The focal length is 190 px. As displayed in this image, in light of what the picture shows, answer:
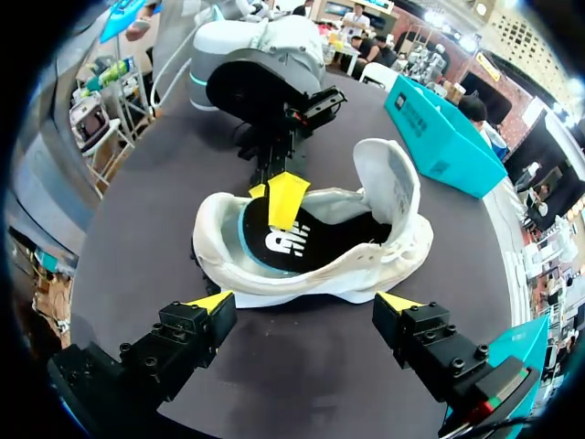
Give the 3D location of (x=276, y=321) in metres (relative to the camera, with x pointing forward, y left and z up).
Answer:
(0.190, 0.032, -0.105)

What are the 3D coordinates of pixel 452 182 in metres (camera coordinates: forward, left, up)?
(0.380, -0.379, 0.109)

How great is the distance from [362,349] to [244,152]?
0.270 metres

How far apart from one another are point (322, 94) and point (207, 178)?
8.41 inches

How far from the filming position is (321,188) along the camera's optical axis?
291 mm

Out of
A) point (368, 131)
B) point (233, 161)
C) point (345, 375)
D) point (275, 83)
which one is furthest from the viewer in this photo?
point (368, 131)

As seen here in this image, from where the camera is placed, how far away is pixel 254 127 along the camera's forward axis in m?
0.177

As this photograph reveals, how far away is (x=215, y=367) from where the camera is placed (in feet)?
0.489

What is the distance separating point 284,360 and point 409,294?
0.613ft

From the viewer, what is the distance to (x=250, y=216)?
0.137 metres

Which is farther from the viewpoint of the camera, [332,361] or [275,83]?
[332,361]

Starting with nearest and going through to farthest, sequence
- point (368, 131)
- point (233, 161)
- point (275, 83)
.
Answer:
point (275, 83)
point (233, 161)
point (368, 131)

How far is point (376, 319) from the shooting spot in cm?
10.0

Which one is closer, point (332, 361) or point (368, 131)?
point (332, 361)

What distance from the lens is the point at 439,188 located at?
373mm

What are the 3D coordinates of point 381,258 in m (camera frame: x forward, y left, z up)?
(0.135, -0.057, -0.025)

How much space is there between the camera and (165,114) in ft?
1.090

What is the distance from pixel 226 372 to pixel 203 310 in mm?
152

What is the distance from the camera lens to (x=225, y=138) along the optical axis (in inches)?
12.26

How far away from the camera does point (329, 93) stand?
0.124m

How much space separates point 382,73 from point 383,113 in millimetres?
1041

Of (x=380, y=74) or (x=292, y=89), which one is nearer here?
(x=292, y=89)

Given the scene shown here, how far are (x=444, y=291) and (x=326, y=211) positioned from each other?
255 mm
